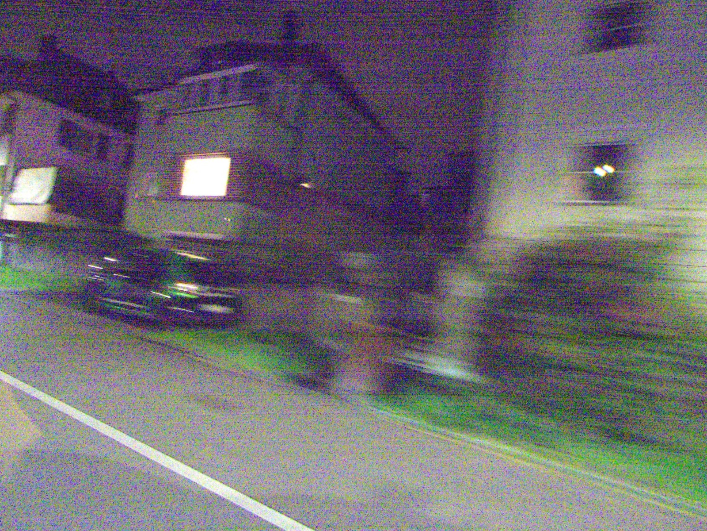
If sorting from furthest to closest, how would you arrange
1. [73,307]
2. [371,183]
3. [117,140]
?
[117,140], [371,183], [73,307]

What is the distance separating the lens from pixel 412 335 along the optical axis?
28.3ft

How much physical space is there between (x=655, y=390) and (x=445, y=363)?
11.0 feet

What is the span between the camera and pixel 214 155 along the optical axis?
13.8 m

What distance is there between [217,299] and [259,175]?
5888 millimetres

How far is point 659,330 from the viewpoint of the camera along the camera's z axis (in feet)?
14.0

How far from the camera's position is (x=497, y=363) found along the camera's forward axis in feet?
15.7

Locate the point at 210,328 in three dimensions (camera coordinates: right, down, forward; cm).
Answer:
(-311, 132, 950)

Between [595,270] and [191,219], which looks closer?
[595,270]

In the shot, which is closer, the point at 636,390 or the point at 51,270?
the point at 636,390

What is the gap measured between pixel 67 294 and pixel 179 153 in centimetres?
531

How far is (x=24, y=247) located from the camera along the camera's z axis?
48.7 feet

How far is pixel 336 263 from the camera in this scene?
8.60m

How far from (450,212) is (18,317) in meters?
27.6

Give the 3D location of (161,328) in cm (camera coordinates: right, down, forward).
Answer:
(-352, 110, 798)

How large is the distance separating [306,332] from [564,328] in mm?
5135

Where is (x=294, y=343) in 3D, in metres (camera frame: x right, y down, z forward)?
(-1.11, 1.41, 8.19)

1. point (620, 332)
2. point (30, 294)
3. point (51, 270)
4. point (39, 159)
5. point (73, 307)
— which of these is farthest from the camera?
point (39, 159)

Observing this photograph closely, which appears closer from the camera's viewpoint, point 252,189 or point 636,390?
point 636,390

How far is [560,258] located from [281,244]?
6132 mm

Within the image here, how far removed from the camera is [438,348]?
787cm

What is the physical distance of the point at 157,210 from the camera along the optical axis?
17562 millimetres

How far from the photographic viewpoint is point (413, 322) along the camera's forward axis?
7.54 metres
